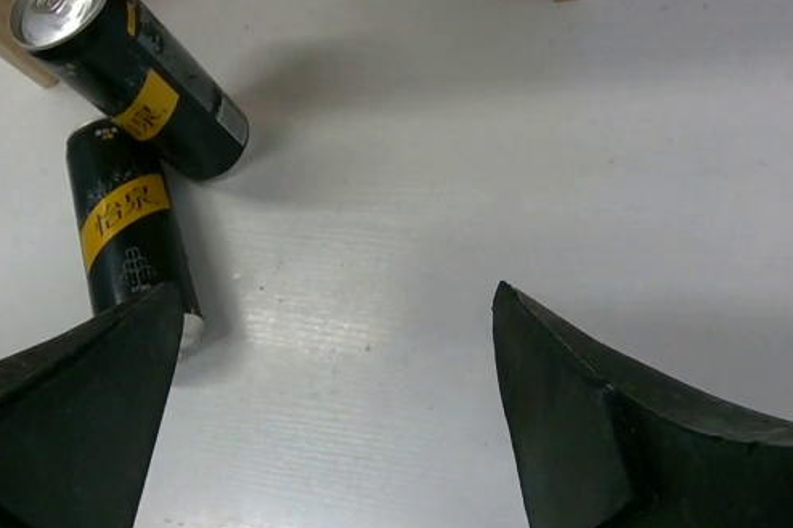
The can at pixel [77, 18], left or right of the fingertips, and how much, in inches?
The left/right gap between the gripper fingers and the can at pixel [77, 18] measures 4.8 inches to the left.
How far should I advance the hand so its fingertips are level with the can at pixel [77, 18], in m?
For the fingertips to be even with the can at pixel [77, 18], the arm must advance 0.170 meters.
